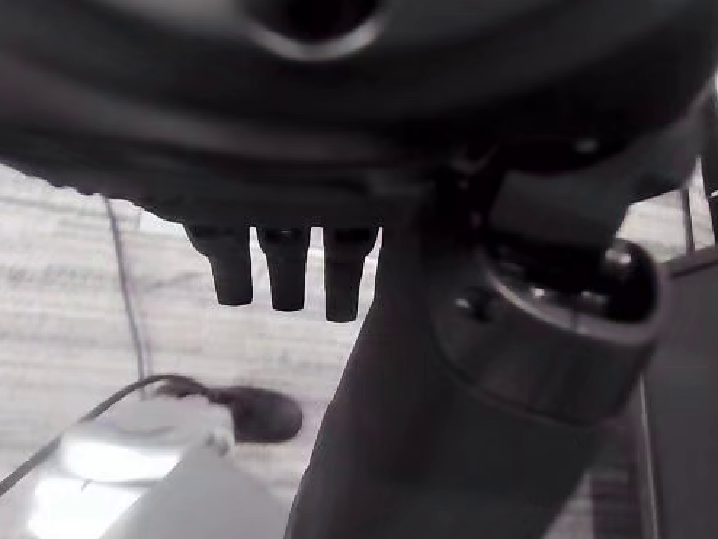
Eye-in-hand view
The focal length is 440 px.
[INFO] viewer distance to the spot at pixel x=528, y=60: 40 millimeters.
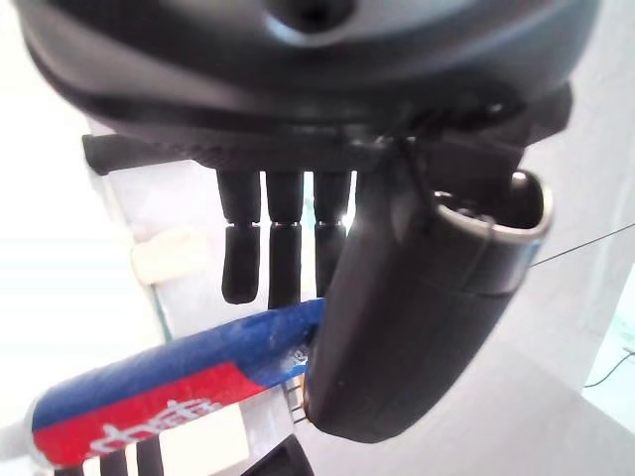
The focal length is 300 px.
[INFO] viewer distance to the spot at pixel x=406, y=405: 72 millimeters.
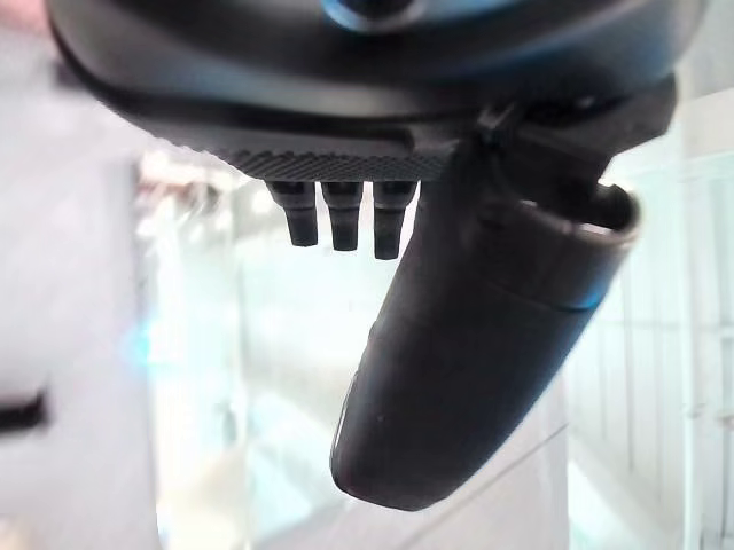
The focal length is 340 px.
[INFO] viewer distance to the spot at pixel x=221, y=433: 667 millimeters.
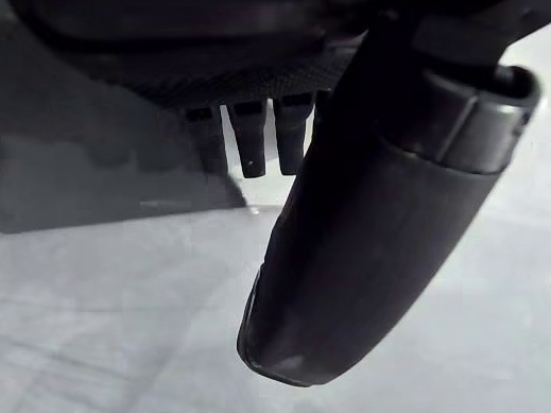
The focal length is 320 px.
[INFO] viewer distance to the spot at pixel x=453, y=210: 51 millimeters.
